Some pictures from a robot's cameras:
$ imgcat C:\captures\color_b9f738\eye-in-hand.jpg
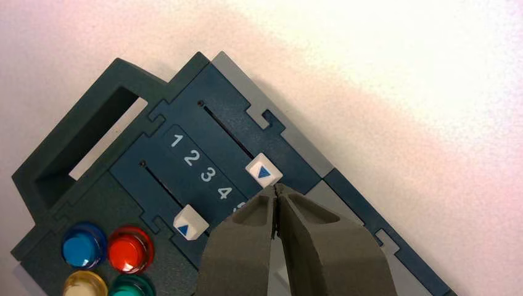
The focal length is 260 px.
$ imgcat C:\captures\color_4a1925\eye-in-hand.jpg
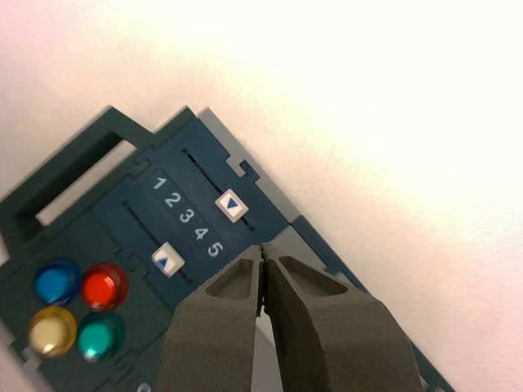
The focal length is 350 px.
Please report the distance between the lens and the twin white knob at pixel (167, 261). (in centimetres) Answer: approx. 22.0 cm
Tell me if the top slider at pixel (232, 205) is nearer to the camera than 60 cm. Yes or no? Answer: yes
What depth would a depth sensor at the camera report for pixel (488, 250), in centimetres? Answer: approx. 32.9 cm
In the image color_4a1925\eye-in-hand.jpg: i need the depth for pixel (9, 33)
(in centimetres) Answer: approx. 32.8 cm
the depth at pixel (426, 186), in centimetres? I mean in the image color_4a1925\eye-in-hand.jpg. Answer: approx. 33.1 cm
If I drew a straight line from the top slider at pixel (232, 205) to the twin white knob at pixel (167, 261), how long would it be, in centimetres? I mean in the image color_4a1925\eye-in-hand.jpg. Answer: approx. 5.5 cm
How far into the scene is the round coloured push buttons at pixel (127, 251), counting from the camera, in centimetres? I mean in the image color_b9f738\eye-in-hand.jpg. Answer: approx. 16.6 cm
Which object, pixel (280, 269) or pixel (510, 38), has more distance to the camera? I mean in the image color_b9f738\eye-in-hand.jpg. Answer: pixel (510, 38)
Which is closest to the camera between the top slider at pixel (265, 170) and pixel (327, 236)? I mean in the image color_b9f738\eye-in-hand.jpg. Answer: pixel (327, 236)
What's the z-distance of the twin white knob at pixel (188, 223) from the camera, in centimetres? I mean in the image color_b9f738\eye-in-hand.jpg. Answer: approx. 15.4 cm
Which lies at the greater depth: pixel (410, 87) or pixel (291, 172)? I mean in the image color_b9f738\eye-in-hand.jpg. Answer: pixel (410, 87)
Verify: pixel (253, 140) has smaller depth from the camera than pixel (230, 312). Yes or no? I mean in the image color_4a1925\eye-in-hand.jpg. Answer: no
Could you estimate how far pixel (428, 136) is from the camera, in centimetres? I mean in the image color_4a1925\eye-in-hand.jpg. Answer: approx. 33.4 cm
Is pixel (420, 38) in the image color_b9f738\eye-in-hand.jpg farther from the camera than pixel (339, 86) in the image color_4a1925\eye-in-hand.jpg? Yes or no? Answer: no
